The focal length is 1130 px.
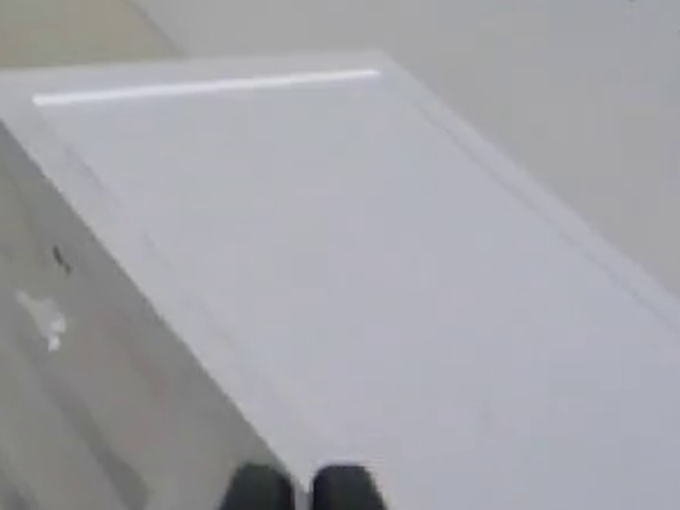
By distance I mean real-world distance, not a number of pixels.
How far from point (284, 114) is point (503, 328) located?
6.10 inches

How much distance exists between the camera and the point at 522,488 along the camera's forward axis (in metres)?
0.393

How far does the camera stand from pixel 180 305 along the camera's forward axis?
0.398 meters

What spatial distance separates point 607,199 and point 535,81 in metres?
0.096

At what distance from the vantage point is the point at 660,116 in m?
0.724

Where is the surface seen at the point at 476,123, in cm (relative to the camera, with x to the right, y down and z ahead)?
(10.0, -9.6, 83.2)

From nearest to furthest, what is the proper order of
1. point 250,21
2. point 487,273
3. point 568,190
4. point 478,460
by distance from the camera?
point 478,460 → point 487,273 → point 568,190 → point 250,21

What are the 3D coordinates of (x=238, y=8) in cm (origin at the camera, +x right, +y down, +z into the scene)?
(-9.0, -21.8, 100.1)

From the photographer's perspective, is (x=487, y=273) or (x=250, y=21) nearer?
(x=487, y=273)

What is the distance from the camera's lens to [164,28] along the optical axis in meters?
1.088

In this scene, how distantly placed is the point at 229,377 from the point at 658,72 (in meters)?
0.444

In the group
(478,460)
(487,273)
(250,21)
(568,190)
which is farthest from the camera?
(250,21)

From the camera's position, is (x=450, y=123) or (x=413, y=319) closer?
(x=413, y=319)

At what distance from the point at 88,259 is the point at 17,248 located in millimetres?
53

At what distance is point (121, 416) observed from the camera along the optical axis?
40.8 cm

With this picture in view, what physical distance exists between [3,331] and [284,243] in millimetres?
124

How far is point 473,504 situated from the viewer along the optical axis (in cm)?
37.7

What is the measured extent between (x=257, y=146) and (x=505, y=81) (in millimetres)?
344

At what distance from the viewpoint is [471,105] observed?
0.833 metres

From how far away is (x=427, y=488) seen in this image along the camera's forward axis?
1.229ft

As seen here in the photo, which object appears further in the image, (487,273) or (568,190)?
(568,190)

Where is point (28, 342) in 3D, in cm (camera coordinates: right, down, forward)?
(-12.5, 3.5, 45.4)

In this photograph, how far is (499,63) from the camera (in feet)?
2.651
